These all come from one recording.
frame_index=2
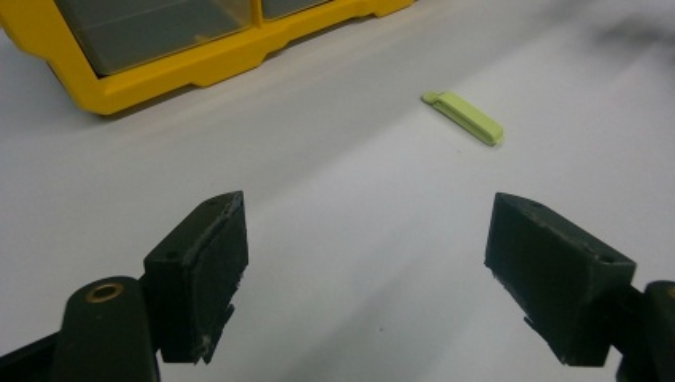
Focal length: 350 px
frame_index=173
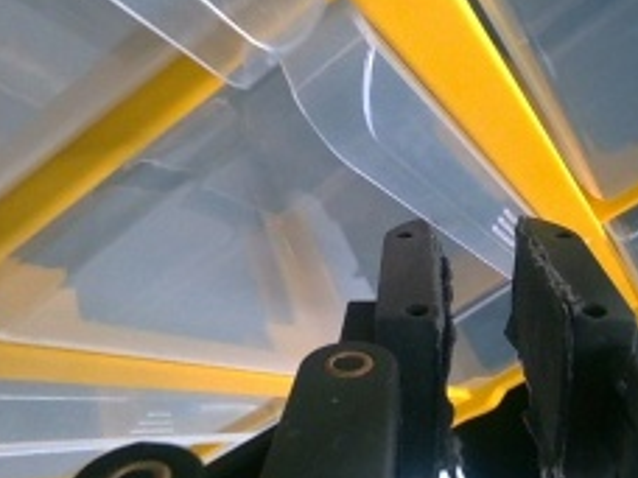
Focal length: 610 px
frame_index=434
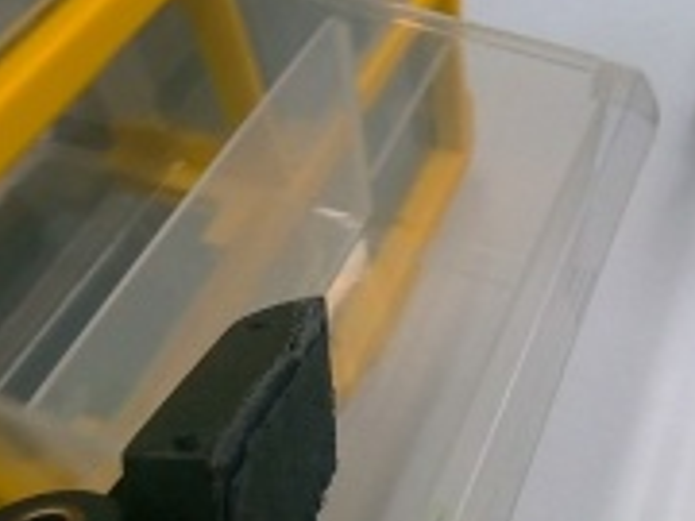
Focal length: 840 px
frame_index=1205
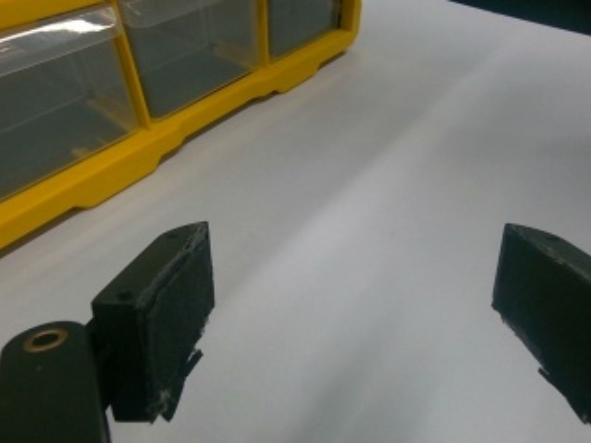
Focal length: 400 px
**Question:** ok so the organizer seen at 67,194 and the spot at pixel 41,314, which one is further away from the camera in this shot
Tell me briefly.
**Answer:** I'd go with the organizer seen at 67,194.

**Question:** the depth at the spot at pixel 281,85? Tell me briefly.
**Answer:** Roughly 35.8cm.

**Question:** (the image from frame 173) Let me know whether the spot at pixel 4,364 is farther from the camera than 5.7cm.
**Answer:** Yes

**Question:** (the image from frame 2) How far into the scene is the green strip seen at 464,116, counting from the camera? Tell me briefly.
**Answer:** 24.9cm or so.

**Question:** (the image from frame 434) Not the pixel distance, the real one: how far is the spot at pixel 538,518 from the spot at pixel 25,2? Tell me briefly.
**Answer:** Roughly 24.4cm in a straight line.

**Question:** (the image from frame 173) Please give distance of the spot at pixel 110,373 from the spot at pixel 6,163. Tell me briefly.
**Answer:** My estimate is 5.5cm.

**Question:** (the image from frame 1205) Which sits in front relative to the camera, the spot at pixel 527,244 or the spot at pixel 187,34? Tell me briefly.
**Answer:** The nearer one is the spot at pixel 527,244.

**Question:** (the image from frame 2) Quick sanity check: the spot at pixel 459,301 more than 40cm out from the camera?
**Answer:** No

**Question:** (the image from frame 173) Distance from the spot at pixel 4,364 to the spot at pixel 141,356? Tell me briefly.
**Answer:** Best guess: 2.7cm.

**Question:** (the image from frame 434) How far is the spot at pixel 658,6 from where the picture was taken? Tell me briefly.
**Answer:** The camera is 49.5cm from the spot at pixel 658,6.

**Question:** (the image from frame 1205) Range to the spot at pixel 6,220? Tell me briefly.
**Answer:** Its depth is about 23.1cm.

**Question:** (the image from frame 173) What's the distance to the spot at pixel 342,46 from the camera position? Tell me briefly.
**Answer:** Close to 7.5cm.

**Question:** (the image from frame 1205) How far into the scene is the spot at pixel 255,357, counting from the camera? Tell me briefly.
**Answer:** 19.8cm.

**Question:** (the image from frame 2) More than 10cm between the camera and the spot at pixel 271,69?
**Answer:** Yes

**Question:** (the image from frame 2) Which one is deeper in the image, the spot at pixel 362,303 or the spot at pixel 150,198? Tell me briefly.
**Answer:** The spot at pixel 150,198 is further.

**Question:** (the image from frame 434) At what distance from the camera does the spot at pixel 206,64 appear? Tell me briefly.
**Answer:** Looks like 24.1cm.

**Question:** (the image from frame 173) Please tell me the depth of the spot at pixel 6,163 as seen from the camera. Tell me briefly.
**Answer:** It's about 9.0cm away.

